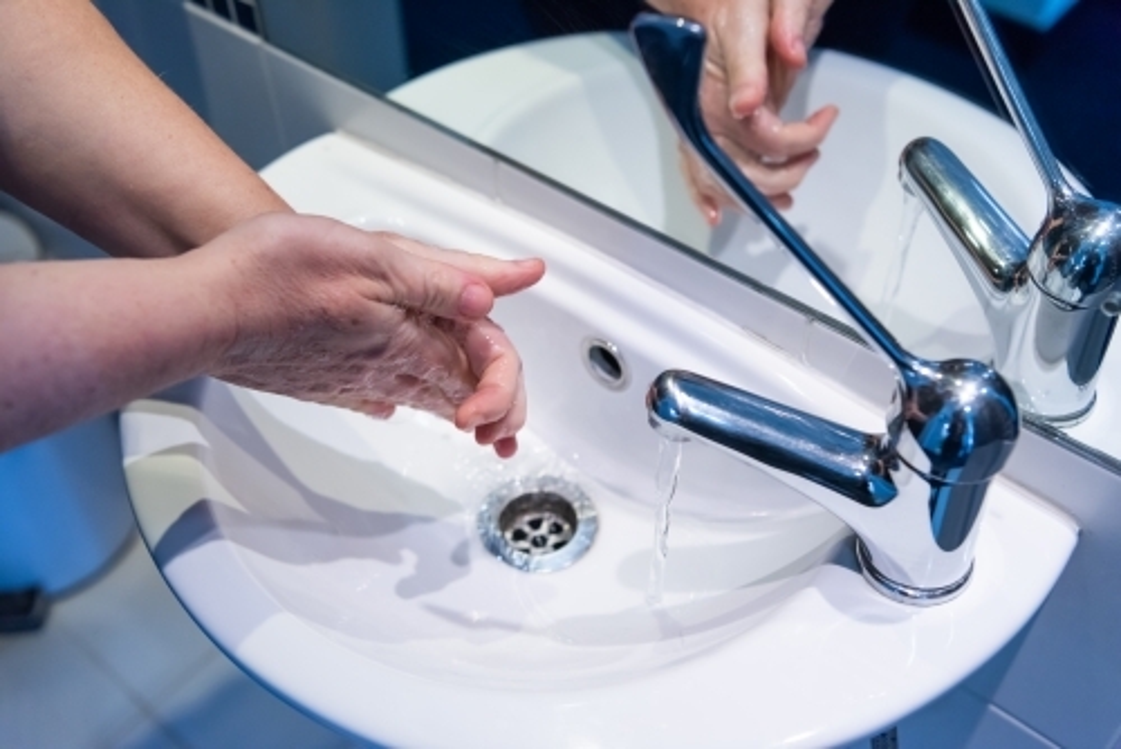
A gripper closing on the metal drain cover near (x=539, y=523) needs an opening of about 0.06 meters.
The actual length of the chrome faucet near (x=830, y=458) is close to 0.27 meters.
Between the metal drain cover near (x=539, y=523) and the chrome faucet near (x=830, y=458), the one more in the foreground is the chrome faucet.
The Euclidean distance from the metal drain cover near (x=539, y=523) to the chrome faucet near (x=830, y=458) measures 0.23 meters.
